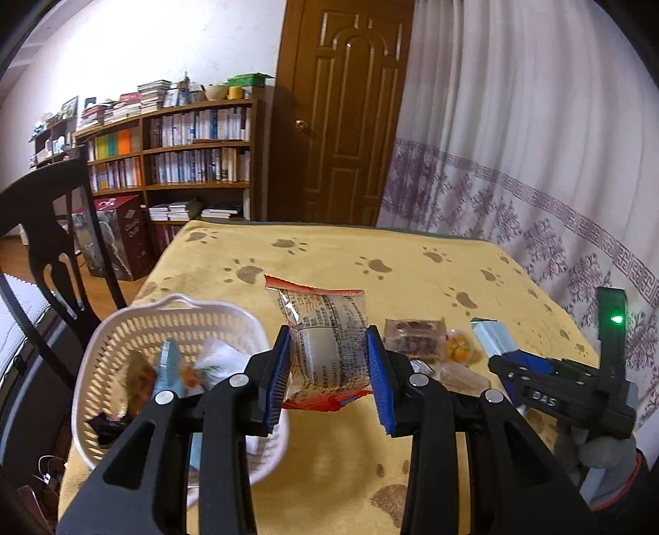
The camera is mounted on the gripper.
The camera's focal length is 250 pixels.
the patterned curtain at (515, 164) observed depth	24.0 in
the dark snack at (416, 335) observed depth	11.2 in
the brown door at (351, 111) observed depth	55.3 in
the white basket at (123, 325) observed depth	7.0 in
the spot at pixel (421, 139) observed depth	46.0 in
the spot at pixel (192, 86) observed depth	43.1 in
